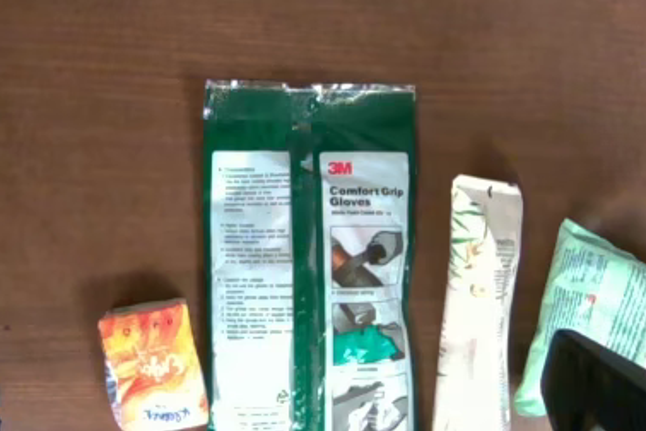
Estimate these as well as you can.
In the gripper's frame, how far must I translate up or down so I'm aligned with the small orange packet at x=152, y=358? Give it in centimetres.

You'd move 17.2 centimetres down.

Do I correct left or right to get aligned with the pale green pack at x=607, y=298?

Going by the photo, right.

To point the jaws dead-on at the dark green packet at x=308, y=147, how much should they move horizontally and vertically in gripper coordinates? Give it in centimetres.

You'd move 2.3 centimetres right and 7.6 centimetres down.

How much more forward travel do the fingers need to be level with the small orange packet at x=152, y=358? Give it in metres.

Something like 0.174 metres.

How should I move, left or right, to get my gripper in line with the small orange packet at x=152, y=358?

Confirmed: left.

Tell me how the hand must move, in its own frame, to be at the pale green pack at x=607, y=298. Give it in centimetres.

It's 21.4 centimetres right, 15.7 centimetres down and 21.0 centimetres forward in the gripper's frame.

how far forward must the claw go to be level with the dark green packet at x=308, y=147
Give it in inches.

Looks like 10.3 inches.

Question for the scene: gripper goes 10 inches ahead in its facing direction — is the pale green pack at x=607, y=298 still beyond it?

no

